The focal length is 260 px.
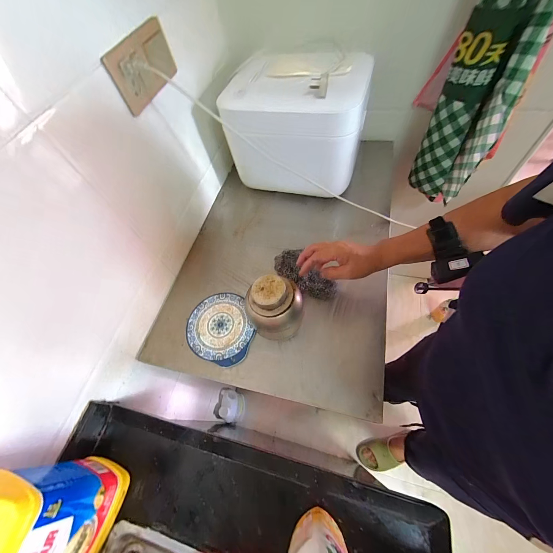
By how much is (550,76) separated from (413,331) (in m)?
1.04

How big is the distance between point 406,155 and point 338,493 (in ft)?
3.07

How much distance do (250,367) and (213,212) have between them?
461 mm

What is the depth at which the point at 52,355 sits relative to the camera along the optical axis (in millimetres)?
418

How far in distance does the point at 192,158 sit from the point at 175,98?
0.429ft

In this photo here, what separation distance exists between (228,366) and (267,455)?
0.544 ft

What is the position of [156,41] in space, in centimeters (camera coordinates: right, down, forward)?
(-22.2, -43.4, 47.5)

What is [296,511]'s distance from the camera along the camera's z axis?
393 millimetres

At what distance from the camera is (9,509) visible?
269mm

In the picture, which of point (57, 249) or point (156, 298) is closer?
point (57, 249)

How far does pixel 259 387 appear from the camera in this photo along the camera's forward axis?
0.49 meters

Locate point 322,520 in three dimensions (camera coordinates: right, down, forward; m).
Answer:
(0.060, 0.322, 0.339)

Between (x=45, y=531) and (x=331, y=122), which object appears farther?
(x=331, y=122)

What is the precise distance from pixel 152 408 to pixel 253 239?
0.50 metres

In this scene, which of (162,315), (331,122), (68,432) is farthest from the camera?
(162,315)

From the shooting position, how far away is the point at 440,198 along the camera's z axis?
0.88 m

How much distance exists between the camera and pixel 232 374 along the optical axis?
0.51 meters

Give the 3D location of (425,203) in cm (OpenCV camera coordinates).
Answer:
(56.7, -27.8, 97.6)

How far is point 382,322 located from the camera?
1.780 ft

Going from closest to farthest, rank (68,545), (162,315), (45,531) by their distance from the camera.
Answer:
(45,531), (68,545), (162,315)

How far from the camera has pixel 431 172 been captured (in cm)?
74.3

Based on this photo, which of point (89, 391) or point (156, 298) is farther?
point (156, 298)

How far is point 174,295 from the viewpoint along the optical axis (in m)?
0.63
